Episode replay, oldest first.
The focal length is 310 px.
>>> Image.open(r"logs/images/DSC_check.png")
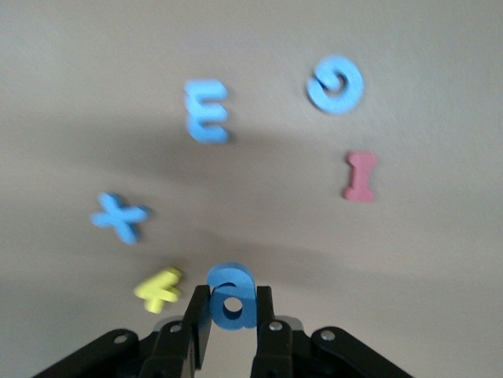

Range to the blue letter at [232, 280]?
14.8 centimetres
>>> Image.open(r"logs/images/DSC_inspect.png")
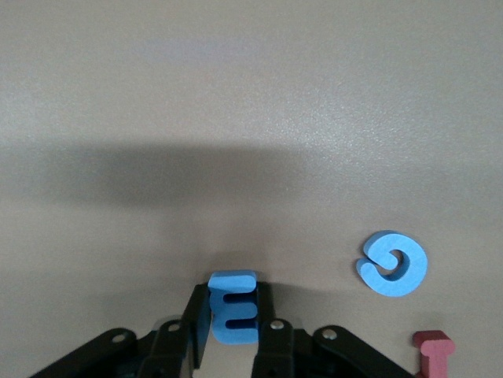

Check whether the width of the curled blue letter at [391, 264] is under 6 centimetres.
yes
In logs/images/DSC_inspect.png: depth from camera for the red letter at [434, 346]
15.2 centimetres
